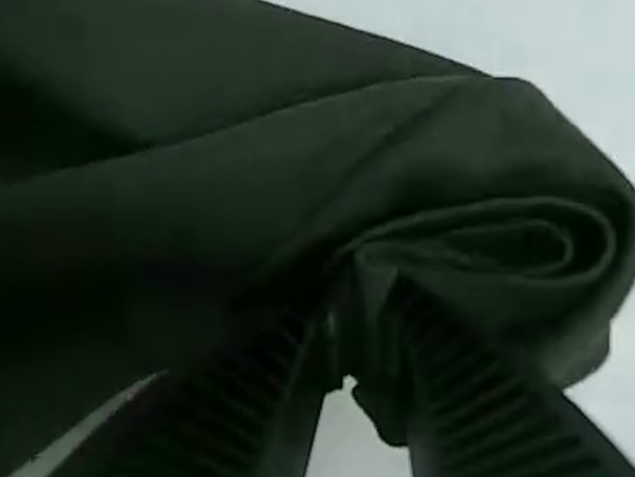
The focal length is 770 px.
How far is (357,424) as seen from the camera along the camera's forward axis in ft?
0.56

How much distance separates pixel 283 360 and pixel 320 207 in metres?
0.04

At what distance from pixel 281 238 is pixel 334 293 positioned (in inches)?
0.78

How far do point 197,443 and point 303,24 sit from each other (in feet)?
0.25

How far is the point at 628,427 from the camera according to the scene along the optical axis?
6.40 inches

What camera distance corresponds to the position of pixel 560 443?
0.09 m

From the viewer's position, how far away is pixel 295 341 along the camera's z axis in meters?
0.12

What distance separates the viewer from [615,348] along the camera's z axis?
157mm

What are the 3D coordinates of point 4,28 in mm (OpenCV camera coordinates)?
(-53, -36, 136)

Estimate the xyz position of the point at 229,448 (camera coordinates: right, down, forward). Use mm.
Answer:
(-10, 24, 94)

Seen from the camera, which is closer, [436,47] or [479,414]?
[479,414]

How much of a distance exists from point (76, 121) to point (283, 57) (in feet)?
0.12

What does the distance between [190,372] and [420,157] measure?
0.186ft

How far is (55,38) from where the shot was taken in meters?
0.14

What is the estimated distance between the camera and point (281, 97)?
0.14m

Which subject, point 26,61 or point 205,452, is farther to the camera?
point 26,61

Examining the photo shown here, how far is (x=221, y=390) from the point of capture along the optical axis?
104mm

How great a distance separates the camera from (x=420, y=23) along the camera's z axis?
14.3 cm

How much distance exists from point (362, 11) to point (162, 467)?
90mm

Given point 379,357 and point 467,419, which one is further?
point 379,357

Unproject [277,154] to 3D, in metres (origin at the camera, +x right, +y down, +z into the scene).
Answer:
(-0.007, -0.015, 0.139)
